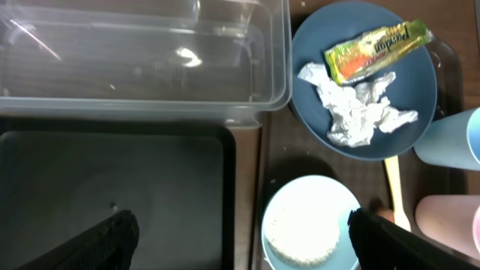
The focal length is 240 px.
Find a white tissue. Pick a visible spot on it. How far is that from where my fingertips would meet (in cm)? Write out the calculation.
Where the fingertips would meet: pixel (239, 221), depth ≈ 9.5 cm
White tissue: pixel (361, 115), depth ≈ 30.4 cm
Ahead = object depth - fingertip depth = 30.4 - 9.5 = 20.9 cm
Right of the fingertips ≈ 15.0 cm
Down from the fingertips ≈ -5.9 cm
Distance = sqrt(ahead^2 + right^2 + down^2) = sqrt(20.9^2 + 15.0^2 + (-5.9)^2) = 26.4 cm
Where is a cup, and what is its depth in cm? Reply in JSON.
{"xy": [447, 147], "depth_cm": 28.9}
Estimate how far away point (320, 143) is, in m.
0.326
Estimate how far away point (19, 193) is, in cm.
26.3
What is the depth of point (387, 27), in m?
0.323
